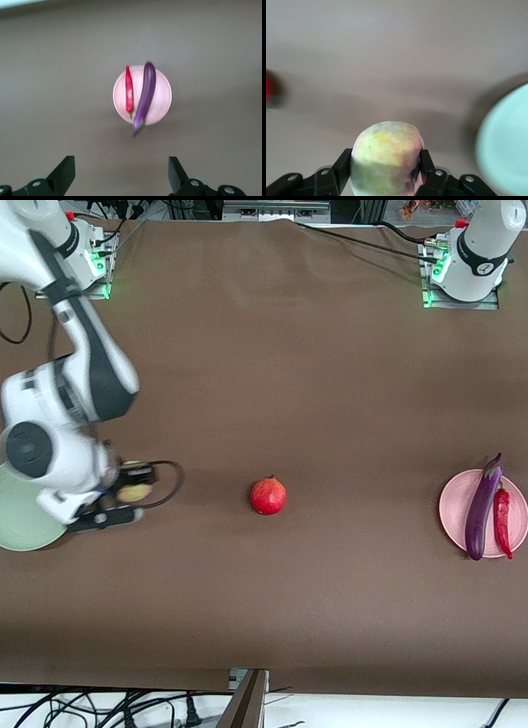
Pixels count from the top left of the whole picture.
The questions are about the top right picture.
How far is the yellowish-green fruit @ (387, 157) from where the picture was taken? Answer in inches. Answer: Approx. 4.7 inches.
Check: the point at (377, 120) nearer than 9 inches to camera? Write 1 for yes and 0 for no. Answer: 0
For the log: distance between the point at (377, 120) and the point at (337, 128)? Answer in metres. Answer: Approx. 0.083 metres.
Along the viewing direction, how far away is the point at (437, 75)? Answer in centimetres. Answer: Approx. 25.9 centimetres.
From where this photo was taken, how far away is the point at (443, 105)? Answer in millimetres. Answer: Approx. 271 millimetres.
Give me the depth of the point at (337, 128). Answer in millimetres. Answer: Approx. 307 millimetres.
